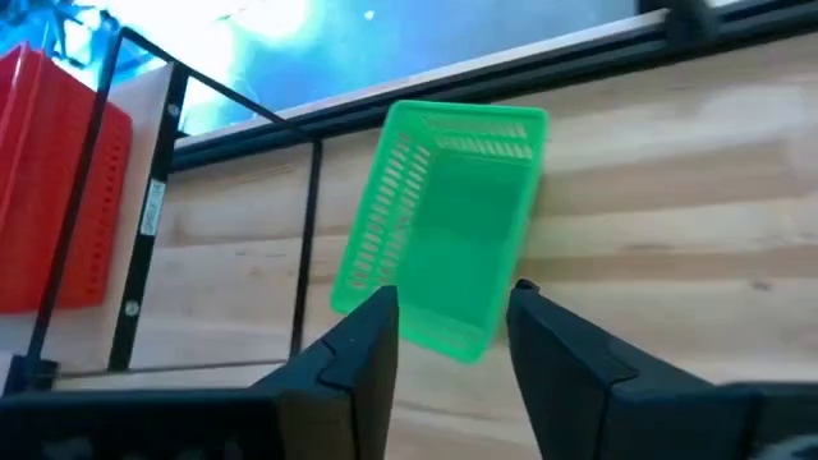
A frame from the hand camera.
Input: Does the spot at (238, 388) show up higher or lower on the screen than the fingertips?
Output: lower
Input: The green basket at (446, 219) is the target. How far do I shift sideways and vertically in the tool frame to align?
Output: 1.2 cm to the right / 4.8 cm down
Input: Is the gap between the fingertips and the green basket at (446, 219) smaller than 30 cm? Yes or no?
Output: yes
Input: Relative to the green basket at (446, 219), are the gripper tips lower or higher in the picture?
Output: lower
